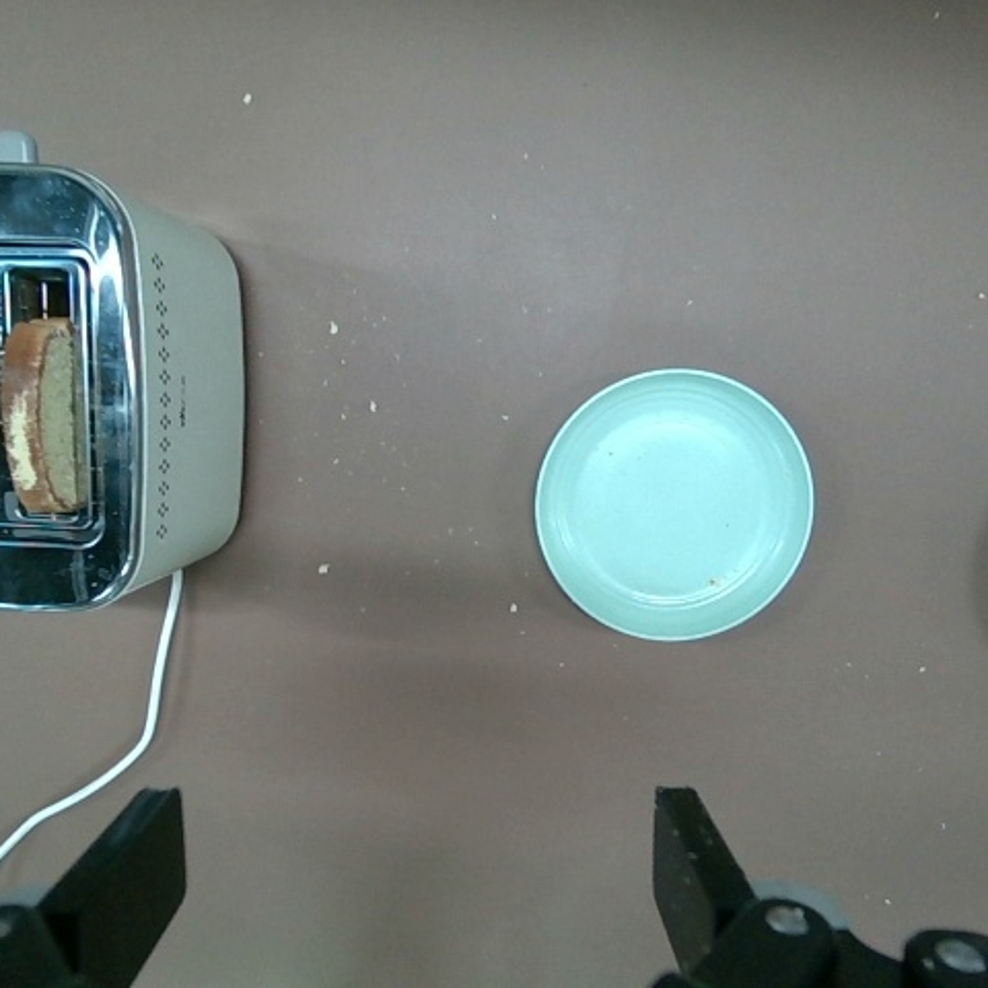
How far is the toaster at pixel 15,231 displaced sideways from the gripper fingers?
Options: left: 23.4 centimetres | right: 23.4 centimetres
left: 23.4 centimetres
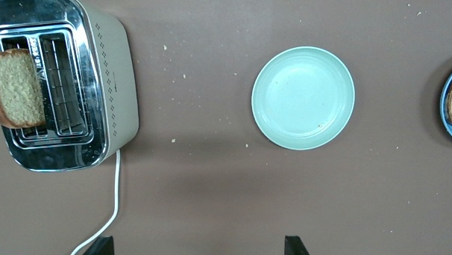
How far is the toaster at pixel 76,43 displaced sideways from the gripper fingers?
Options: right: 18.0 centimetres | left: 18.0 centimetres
left: 18.0 centimetres
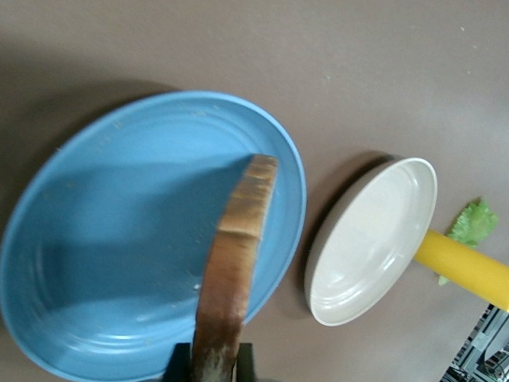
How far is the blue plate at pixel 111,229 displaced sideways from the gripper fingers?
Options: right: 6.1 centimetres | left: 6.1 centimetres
left: 6.1 centimetres
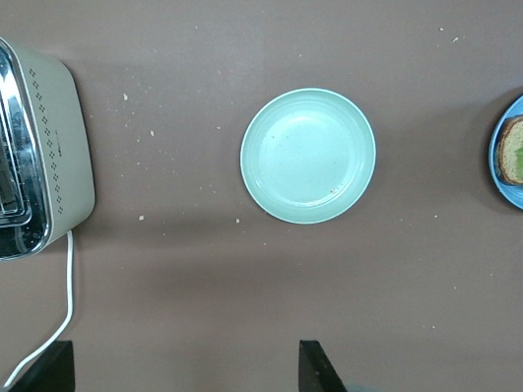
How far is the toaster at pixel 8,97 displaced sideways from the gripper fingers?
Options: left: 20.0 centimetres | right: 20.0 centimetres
left: 20.0 centimetres
